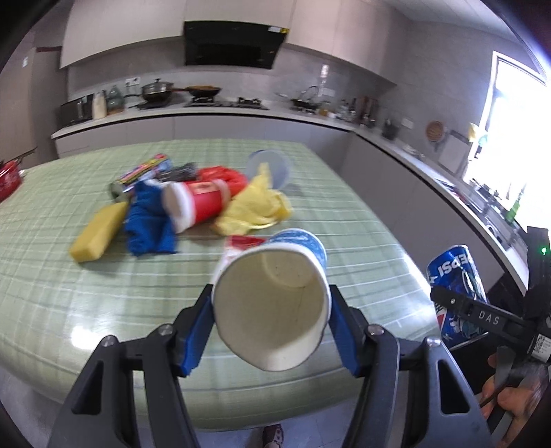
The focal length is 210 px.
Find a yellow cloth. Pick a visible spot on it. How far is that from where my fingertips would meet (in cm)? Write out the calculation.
Where the fingertips would meet: at (269, 290), depth ≈ 13.1 cm
Yellow cloth: at (259, 206), depth ≈ 29.1 cm
Ahead = object depth - fingertip depth = 29.1 - 13.1 = 16.0 cm
Right of the fingertips ≈ -1.4 cm
Down from the fingertips ≈ -7.5 cm
Total distance = sqrt(ahead^2 + right^2 + down^2) = sqrt(16.0^2 + (-1.4)^2 + (-7.5)^2) = 17.7 cm
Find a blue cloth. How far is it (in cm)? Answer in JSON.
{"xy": [148, 226], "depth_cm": 23.6}
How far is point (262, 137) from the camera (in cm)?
163.7
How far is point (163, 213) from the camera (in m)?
0.264
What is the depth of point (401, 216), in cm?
134.4
